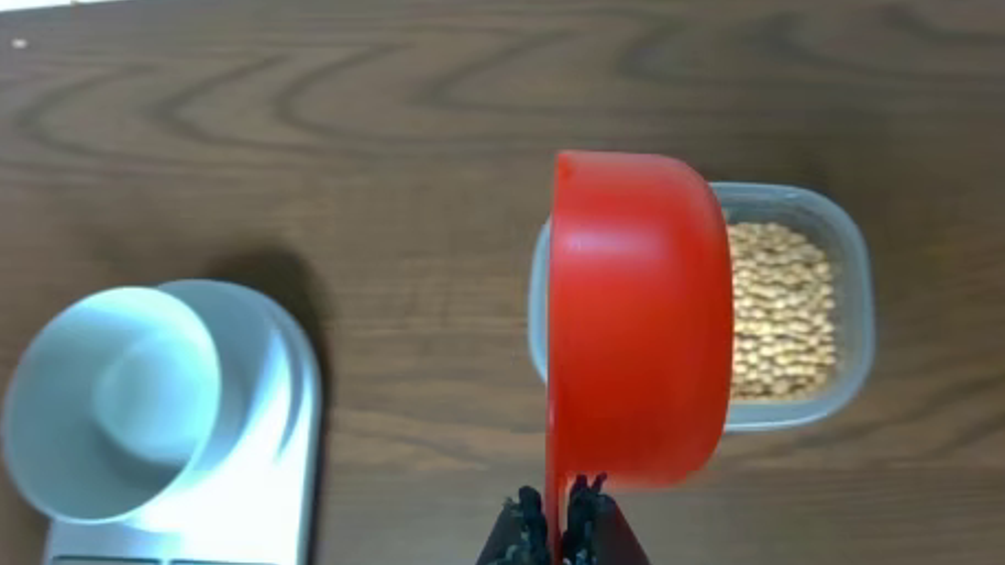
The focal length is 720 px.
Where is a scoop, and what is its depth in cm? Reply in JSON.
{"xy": [641, 258], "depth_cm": 10.2}
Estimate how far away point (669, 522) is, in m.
0.384
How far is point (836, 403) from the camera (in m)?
0.322
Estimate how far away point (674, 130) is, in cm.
44.9
